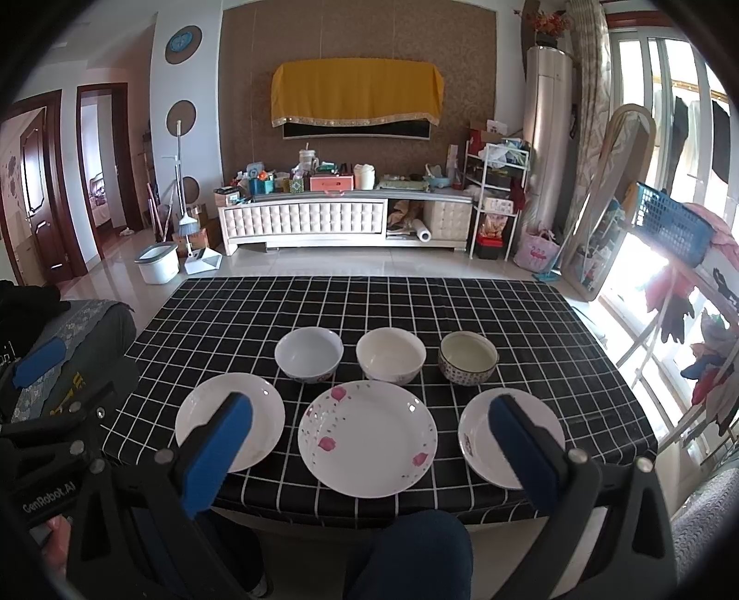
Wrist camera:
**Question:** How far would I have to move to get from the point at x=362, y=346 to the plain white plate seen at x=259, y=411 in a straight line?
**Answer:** Roughly 7.7 inches

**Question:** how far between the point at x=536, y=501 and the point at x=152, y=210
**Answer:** Roughly 104.9 inches

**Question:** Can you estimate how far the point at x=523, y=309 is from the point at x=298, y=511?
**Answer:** Roughly 25.8 inches

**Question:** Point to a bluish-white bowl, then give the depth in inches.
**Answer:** x=308, y=353, 18.8 inches

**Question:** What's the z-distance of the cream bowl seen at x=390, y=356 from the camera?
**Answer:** Roughly 18.8 inches

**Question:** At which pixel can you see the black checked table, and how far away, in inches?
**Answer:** x=370, y=305, 25.3 inches

